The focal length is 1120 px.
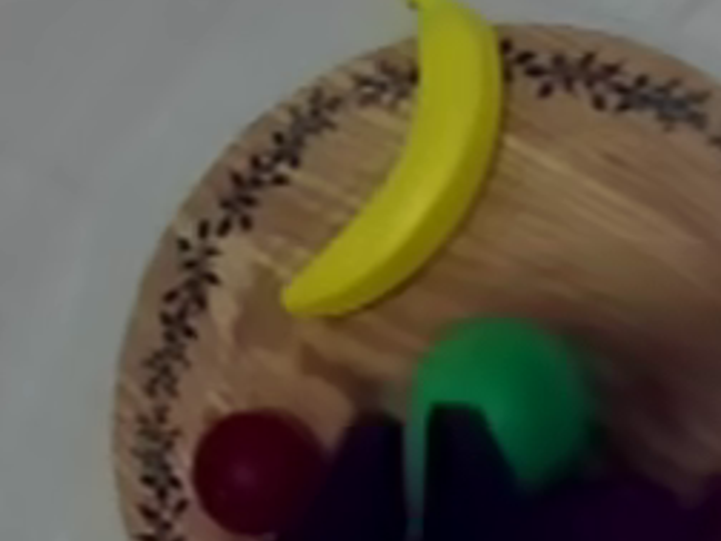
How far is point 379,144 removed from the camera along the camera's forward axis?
46.1 centimetres

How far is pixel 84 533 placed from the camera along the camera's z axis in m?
0.46

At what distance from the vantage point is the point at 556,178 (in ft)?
1.43

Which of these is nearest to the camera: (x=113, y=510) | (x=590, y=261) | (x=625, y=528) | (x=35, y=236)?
(x=625, y=528)

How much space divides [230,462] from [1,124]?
235 millimetres

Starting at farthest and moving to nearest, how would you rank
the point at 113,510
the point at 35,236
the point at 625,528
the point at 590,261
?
the point at 35,236, the point at 113,510, the point at 590,261, the point at 625,528

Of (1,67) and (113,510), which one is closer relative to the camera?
(113,510)

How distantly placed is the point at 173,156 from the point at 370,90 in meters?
0.10

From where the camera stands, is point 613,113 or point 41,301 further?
point 41,301

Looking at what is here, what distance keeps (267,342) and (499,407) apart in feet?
0.41

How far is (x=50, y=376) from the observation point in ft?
1.60

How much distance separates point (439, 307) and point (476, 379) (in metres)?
0.07

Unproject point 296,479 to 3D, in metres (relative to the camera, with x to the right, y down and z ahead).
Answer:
(-0.024, 0.077, 0.407)

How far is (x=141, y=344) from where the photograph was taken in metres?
0.47

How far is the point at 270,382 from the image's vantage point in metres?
0.45

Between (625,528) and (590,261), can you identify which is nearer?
(625,528)

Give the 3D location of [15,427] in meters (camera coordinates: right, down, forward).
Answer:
(-0.157, 0.072, 0.487)

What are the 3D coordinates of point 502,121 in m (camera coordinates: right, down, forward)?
(0.057, -0.060, 0.447)

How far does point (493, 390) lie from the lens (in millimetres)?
366

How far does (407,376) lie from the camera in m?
0.44

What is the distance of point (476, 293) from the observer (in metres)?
0.43

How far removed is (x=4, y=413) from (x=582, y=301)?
0.26m

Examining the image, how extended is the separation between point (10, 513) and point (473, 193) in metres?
0.25
